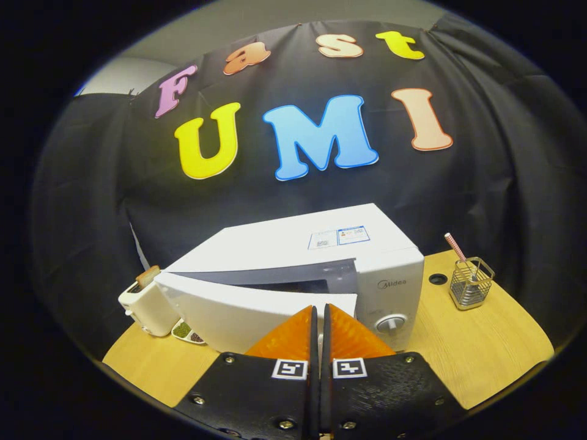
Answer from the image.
> Which is further off, the small dish at pixel (188, 332) or the round knob at pixel (391, 322)?
The small dish
> Which is further off, the surface at (314, 187) or the striped straw at pixel (455, 247)?
The surface at (314, 187)
> Which is further off, the surface at (383, 167) or the surface at (405, 247)?
The surface at (383, 167)
> Which is further off, the surface at (408, 248) or the surface at (259, 200)?
The surface at (259, 200)
> How far off is the round knob at pixel (391, 322) from the small dish at pixel (188, 332)? Round it.
About 50 centimetres
> Give me the range from the camera to the surface at (487, 203). Round it.
About 46 centimetres
> depth from camera for the surface at (465, 165)
Round it.
About 48 centimetres
> Let me check the distance from the surface at (487, 203) to the surface at (405, 247). Round it.
About 63 centimetres
